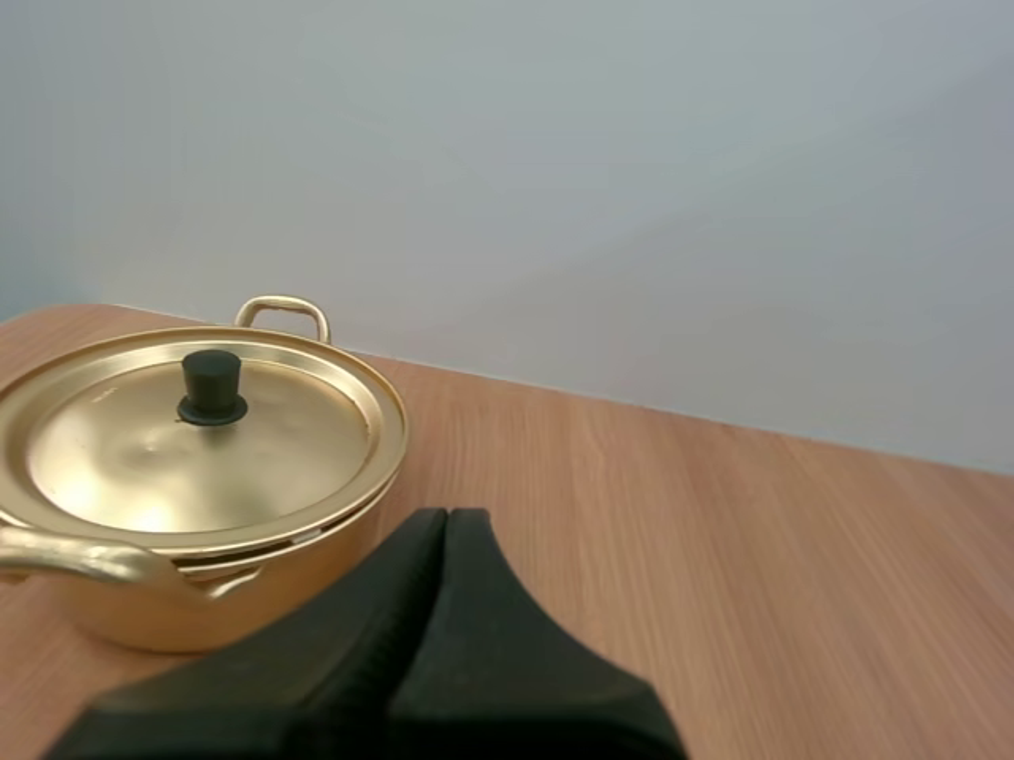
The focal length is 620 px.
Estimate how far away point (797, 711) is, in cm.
27.7
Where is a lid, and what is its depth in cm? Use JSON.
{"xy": [192, 452], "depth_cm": 23.9}
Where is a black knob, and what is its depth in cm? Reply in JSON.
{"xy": [211, 385], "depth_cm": 24.7}
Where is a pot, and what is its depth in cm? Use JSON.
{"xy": [176, 554], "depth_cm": 19.6}
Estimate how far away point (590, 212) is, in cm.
43.8
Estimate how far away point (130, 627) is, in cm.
22.6
